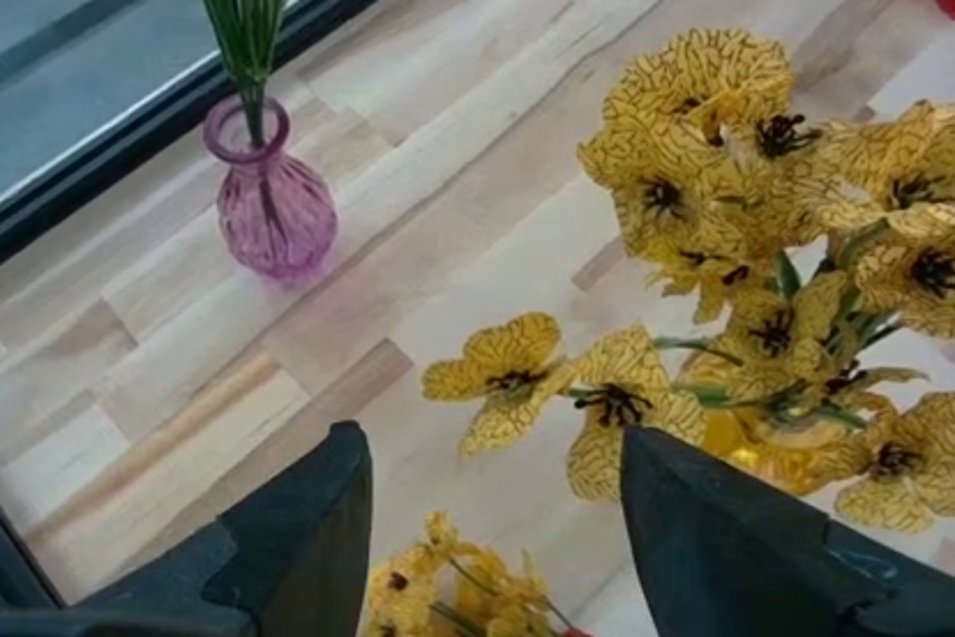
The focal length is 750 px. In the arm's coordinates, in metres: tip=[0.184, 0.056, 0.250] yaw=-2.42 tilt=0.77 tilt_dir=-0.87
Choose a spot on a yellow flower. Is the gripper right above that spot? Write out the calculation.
Yellow flower: at (508, 372)
Where the gripper would land: (448, 593)
Error right in the image ≈ 0.006 m
Error up in the image ≈ 0.022 m
Image right, in the arm's axes = (cos(yaw), sin(yaw)) = (cos(-2.42), sin(-2.42)) = (-0.751, -0.661)
Image up, in the arm's axes = (-sin(yaw), cos(yaw)) = (0.661, -0.751)
Move = error right × image right + error up × image up = 0.006 × (-0.751, -0.661) + 0.022 × (0.661, -0.751) = (0.010, -0.020) m
New position = tip + move = (0.184, 0.056) + (0.010, -0.020) = (0.194, 0.036) m
Distance to move = √(0.010² + (-0.020)²) = 0.022 m
Lined up (within 0.02 m)? 0.022 ≥ 0.02, so no
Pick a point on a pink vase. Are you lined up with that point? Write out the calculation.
Pink vase: at (277, 213)
Where the gripper would land: (448, 593)
Error right in the image ≈ -0.081 m
Error up in the image ≈ 0.170 m
Image right, in the arm's axes = (cos(yaw), sin(yaw)) = (cos(-2.42), sin(-2.42)) = (-0.751, -0.661)
Image up, in the arm's axes = (-sin(yaw), cos(yaw)) = (0.661, -0.751)
Move = error right × image right + error up × image up = -0.081 × (-0.751, -0.661) + 0.170 × (0.661, -0.751) = (0.173, -0.074) m
New position = tip + move = (0.184, 0.056) + (0.173, -0.074) = (0.357, -0.018) m
Distance to move = √(0.173² + (-0.074)²) = 0.188 m
Lined up (within 0.02 m)? 0.188 ≥ 0.02, so no
